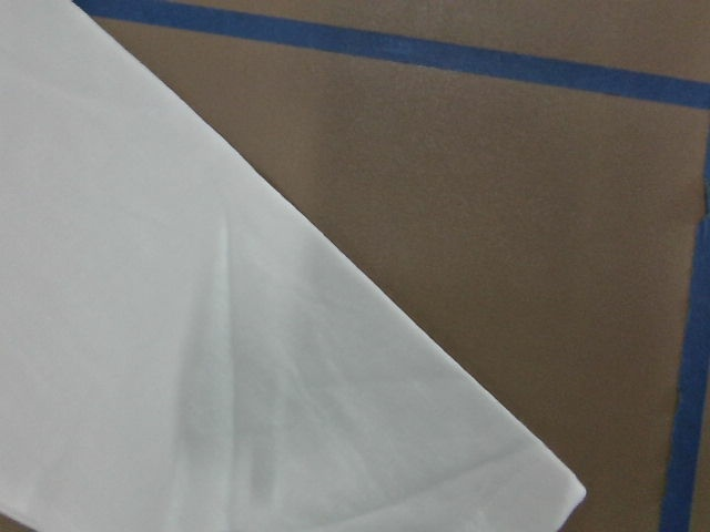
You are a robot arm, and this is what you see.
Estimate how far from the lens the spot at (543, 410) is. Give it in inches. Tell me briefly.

About 7.0 inches.

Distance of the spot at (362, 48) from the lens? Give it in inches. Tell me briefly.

Depth: 7.5 inches.

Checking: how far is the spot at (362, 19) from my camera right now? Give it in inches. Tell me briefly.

Somewhere near 7.6 inches.

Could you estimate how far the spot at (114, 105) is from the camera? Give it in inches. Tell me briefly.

That's 7.5 inches.

